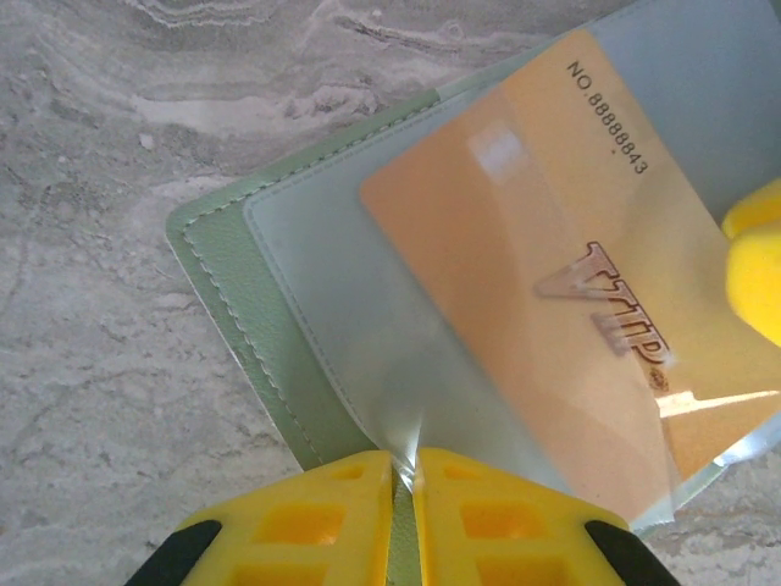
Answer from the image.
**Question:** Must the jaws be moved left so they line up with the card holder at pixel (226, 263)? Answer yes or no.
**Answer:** Yes.

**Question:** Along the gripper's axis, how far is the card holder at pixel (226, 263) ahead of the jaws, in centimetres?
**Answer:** 1.4 cm.

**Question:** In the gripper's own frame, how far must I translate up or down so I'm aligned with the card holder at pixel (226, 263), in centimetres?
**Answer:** Up: 3.8 cm.

